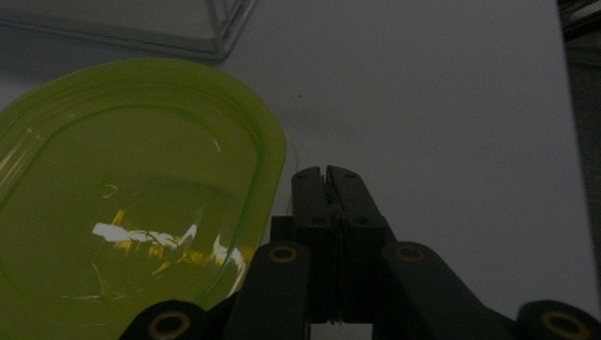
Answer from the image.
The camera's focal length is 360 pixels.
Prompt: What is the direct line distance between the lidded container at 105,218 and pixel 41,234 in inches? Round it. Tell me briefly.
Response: approx 1 in

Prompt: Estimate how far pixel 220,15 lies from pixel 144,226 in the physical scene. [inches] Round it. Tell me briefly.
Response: ~5 in

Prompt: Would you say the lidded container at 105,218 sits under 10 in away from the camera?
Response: yes

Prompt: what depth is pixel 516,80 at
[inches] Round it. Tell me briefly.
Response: It's about 8 in away.

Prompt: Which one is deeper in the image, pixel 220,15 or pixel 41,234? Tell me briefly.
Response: Pixel 220,15 is the farther one.

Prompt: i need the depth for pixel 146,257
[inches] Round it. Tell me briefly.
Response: Around 6 in.

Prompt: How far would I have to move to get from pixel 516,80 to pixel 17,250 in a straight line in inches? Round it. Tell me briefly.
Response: roughly 11 in

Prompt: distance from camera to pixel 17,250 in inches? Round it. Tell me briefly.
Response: Around 6 in.

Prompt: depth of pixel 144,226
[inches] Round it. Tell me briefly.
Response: Somewhere near 6 in.

